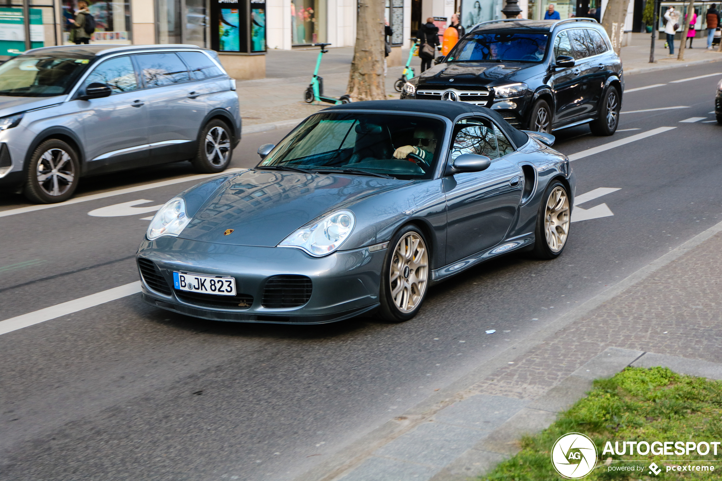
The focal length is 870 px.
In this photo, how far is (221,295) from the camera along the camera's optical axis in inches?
207

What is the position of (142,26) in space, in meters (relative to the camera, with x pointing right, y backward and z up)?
(-5.62, -22.38, 5.51)

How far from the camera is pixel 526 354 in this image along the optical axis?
15.9 ft

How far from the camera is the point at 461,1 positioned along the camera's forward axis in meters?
32.8

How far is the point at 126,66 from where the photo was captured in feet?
36.0

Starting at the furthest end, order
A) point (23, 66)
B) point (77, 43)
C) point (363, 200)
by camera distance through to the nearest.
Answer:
point (77, 43)
point (23, 66)
point (363, 200)

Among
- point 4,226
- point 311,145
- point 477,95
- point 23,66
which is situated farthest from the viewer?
point 477,95

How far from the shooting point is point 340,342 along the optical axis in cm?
539

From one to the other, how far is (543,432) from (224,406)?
163cm

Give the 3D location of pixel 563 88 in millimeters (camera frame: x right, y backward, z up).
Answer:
(3259, -13992, 2444)

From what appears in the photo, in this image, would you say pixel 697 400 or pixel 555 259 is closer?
pixel 697 400

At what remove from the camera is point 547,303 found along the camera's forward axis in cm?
620

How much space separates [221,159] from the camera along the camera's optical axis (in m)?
12.2

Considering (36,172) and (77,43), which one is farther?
(77,43)

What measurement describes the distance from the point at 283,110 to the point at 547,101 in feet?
21.5

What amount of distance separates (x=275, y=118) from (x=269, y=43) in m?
18.4

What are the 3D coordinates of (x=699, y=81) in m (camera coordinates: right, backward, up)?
(10.32, -26.56, 4.86)

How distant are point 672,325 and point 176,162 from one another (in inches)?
331

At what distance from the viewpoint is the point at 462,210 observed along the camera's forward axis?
615 centimetres

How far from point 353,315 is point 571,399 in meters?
1.74

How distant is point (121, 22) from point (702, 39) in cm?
4218

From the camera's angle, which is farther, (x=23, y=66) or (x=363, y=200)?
(x=23, y=66)

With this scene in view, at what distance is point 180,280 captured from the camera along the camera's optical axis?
210 inches
